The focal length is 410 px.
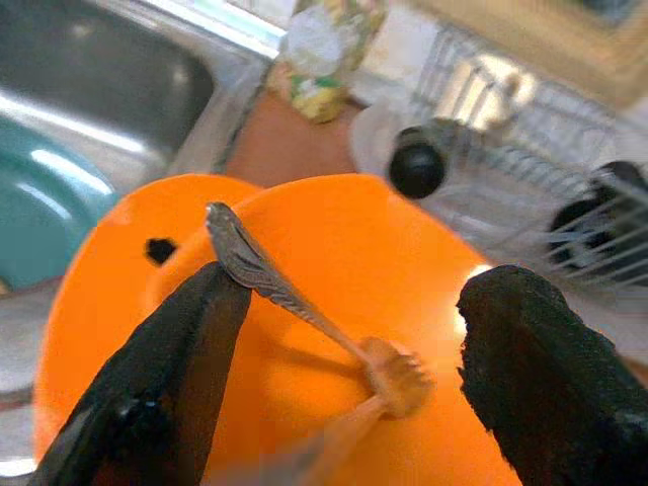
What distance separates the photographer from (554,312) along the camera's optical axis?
0.248 ft

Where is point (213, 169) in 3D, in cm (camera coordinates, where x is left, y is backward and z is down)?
(7.9, -29.1, -5.0)

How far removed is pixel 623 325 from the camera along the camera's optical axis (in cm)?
36.5

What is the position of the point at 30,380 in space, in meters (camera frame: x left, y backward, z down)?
(0.111, -0.153, 0.053)

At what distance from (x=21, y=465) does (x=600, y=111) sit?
0.664 m

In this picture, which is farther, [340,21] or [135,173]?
[135,173]

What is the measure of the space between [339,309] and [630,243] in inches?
11.19

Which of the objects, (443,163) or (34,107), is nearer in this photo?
(443,163)

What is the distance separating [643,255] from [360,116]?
0.290 metres

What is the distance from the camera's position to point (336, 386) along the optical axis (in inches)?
7.85

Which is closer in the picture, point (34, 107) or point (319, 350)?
point (319, 350)

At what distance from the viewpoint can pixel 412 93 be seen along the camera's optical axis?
0.519m

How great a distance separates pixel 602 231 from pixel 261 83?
351 millimetres

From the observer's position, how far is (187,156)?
0.956ft

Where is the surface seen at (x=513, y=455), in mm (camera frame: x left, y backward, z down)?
(-36, -77, 41)

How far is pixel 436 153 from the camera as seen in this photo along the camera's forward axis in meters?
0.317

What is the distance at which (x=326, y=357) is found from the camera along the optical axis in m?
0.206

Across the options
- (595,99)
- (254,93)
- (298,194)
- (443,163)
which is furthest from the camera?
(595,99)

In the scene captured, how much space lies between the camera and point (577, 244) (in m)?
0.361

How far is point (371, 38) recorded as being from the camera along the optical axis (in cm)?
38.5

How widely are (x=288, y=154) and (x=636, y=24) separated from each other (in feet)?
1.663

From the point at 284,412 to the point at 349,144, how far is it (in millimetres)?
297

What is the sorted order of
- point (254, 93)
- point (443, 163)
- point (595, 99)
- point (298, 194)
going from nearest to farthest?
point (298, 194) → point (443, 163) → point (254, 93) → point (595, 99)
